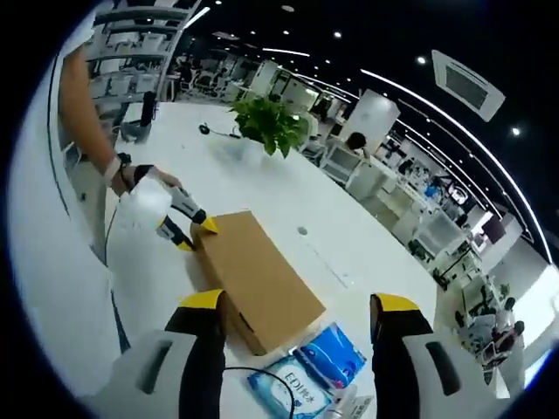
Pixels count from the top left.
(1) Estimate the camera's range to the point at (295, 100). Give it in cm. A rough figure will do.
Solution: Roughly 562 centimeters.
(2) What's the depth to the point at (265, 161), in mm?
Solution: The depth is 965 millimeters.
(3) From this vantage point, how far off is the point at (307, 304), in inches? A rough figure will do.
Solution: 13 inches or so.
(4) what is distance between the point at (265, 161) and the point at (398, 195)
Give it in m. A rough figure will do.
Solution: That's roughly 3.93 meters.
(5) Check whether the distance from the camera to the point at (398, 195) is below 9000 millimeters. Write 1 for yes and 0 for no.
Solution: 1
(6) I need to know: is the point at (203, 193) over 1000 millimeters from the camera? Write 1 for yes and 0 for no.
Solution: 0
